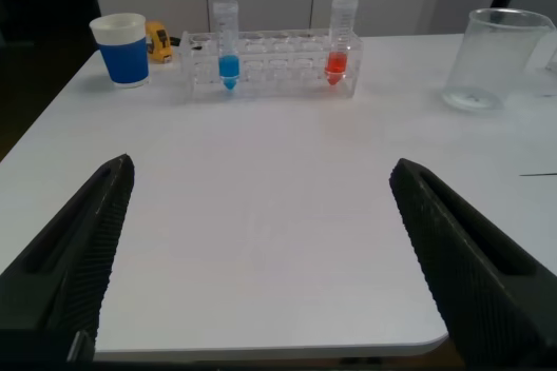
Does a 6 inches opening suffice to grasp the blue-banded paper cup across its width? yes
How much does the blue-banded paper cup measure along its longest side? Roughly 4.1 inches.
